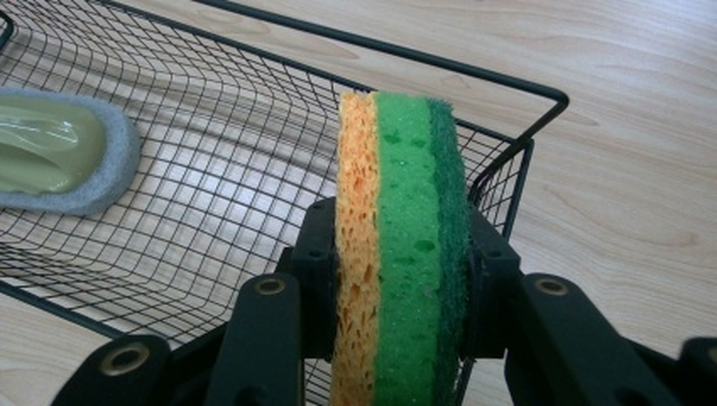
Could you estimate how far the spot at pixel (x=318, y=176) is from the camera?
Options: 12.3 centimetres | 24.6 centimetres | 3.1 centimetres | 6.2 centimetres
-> 24.6 centimetres
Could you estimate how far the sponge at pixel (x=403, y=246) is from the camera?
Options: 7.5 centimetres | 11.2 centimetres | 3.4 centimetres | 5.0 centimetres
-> 7.5 centimetres
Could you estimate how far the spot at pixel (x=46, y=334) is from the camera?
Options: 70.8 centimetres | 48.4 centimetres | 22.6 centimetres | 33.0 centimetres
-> 22.6 centimetres
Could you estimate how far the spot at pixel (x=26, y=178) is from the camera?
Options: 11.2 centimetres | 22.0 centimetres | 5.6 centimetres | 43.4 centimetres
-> 22.0 centimetres
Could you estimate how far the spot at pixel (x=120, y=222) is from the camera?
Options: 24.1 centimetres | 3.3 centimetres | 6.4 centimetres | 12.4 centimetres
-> 24.1 centimetres
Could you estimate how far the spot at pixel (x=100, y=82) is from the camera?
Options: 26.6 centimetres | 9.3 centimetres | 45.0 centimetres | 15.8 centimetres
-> 26.6 centimetres
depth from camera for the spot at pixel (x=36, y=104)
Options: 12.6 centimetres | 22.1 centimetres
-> 22.1 centimetres
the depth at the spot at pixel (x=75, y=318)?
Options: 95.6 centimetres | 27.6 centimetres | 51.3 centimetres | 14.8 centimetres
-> 14.8 centimetres
